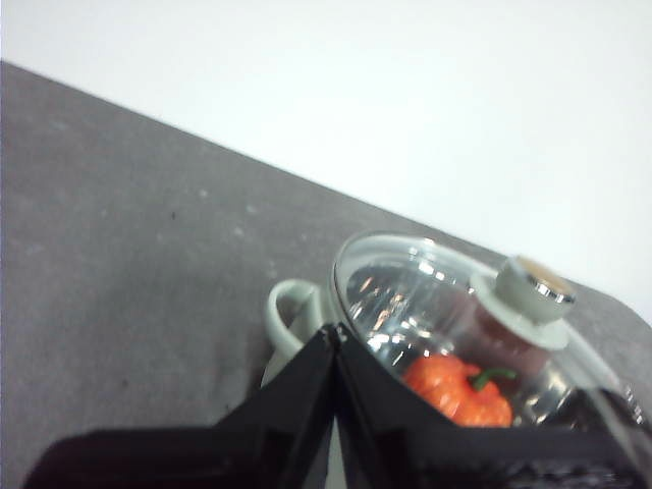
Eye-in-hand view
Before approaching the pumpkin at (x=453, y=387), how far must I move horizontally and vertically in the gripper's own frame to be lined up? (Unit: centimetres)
8.1 cm to the right, 13.1 cm down

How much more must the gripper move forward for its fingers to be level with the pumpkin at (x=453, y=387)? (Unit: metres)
0.158 m

